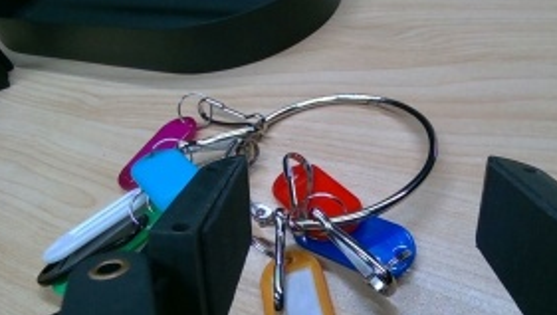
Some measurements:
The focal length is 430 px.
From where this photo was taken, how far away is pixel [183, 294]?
Around 7.2 cm.
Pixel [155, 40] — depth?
I'd say 25.3 cm.
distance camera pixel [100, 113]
25.4 cm.
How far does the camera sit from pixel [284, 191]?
About 17.2 cm from the camera.
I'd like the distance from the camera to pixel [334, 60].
The camera is 23.6 cm from pixel [334, 60].
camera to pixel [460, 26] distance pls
Close to 22.9 cm.
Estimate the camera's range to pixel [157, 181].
Depth: 17.3 cm.
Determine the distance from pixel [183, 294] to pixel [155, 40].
My estimate is 20.8 cm.
